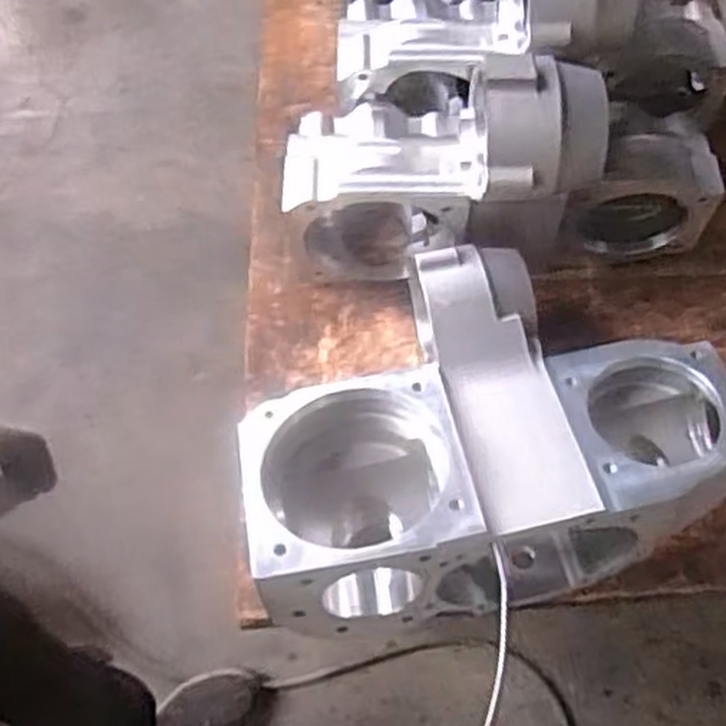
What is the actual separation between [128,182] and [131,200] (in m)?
0.038

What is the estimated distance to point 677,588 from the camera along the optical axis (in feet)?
2.734

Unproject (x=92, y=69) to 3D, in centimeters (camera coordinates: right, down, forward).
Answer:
(-52.0, -57.0, 168.2)

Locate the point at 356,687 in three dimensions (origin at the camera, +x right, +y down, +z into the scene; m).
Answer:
(-0.005, 0.449, 1.238)

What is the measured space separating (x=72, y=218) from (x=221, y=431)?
1.572 feet

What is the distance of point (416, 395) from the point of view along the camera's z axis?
0.778m

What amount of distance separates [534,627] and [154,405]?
680mm

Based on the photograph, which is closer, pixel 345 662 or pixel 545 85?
pixel 545 85

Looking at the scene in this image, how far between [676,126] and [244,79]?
1015 mm

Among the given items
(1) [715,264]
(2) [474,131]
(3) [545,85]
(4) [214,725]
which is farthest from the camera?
(4) [214,725]

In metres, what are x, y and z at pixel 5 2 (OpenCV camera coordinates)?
(-0.715, -0.727, 1.755)

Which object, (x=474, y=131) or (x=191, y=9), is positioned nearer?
(x=474, y=131)

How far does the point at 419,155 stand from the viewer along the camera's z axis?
84.5cm

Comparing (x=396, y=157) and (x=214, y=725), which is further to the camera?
(x=214, y=725)

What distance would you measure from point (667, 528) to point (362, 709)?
0.653 meters

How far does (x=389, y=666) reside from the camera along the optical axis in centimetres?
124.8

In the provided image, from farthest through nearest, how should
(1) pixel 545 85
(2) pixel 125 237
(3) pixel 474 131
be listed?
(2) pixel 125 237, (3) pixel 474 131, (1) pixel 545 85

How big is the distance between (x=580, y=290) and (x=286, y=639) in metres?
0.664

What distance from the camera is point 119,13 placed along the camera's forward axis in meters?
1.728

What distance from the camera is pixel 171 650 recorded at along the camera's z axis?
4.162 ft

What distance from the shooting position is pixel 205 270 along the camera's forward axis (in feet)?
4.871

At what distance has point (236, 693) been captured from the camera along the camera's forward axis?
48.39 inches

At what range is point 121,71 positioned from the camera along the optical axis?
167.6cm
